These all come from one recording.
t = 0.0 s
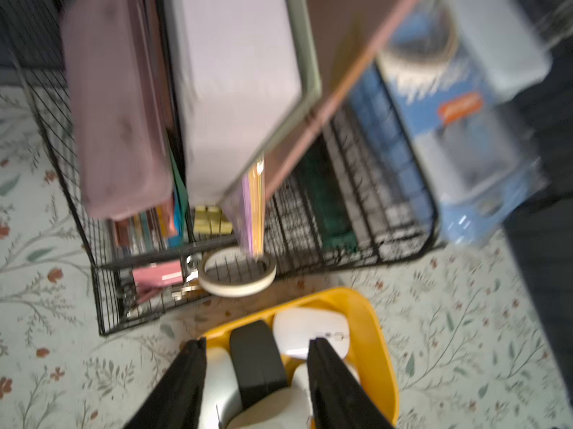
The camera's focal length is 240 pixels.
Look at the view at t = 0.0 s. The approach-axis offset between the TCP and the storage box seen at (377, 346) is 5.2 inches.
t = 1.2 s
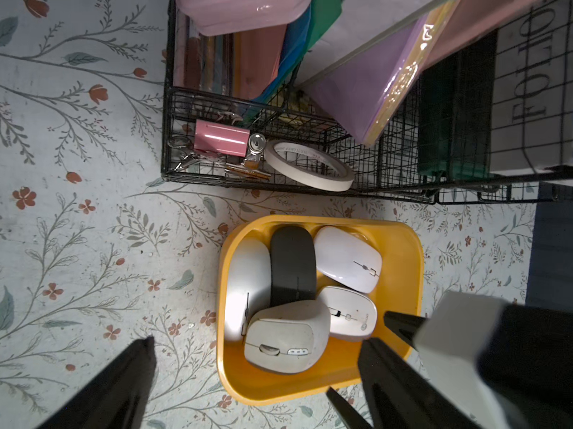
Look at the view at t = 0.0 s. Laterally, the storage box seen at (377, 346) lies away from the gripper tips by 6.0 inches to the right.
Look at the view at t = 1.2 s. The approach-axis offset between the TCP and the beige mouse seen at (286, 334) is 3.7 inches.
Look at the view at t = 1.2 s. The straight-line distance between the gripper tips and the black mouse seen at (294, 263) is 6.9 inches.
